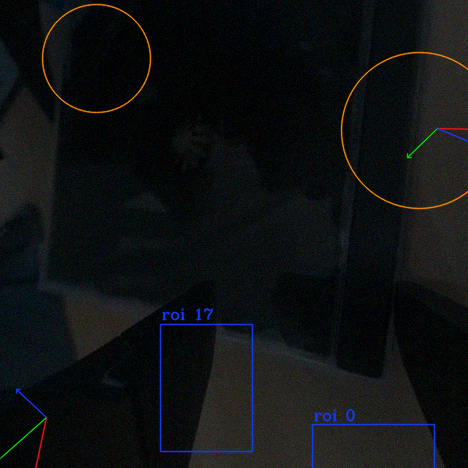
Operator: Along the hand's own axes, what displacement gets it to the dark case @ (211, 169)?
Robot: left by 32 millimetres / up by 26 millimetres / forward by 47 millimetres
